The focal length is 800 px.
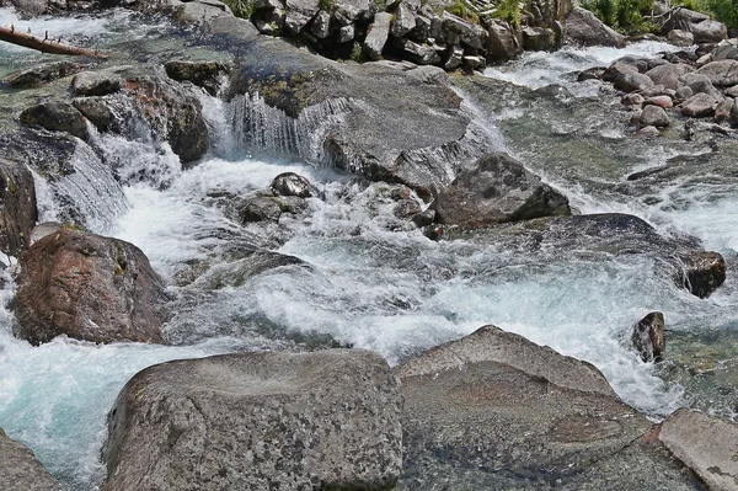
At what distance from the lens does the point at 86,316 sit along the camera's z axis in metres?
8.70

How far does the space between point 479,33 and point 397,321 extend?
42.8 feet

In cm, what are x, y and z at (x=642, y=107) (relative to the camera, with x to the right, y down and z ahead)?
(624, -314, 1828)

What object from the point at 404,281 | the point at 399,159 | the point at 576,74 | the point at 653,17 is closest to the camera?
the point at 404,281

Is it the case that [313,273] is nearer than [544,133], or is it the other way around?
[313,273]

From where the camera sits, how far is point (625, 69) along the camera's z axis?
20.2 meters

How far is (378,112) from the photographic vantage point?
1520 centimetres

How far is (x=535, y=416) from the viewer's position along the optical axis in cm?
635

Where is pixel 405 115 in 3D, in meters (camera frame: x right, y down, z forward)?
(0.70, -2.51, 15.45)

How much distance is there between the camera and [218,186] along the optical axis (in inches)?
548

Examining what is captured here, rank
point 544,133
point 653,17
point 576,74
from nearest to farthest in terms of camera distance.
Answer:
point 544,133, point 576,74, point 653,17

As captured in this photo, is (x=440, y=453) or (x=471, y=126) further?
(x=471, y=126)

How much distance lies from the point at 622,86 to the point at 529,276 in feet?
36.2

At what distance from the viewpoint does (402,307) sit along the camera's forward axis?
10117mm

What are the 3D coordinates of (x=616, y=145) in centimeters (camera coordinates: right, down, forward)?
(506, -203, 1638)

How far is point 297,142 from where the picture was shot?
1478 centimetres

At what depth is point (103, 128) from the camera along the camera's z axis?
44.2ft

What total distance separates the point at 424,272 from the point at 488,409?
4657 millimetres

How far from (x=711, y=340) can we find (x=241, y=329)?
5402 mm

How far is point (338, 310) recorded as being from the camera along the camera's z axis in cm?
985

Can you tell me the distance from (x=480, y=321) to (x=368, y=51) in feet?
35.2

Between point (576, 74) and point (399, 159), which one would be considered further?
point (576, 74)

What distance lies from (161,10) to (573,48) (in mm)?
12073
